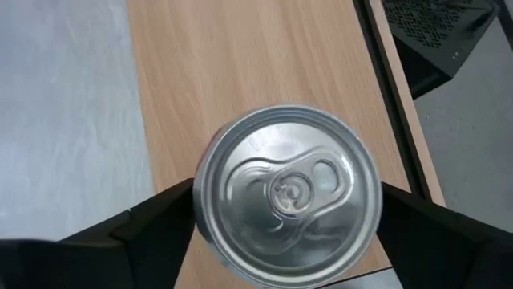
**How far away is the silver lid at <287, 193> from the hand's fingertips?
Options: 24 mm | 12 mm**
24 mm

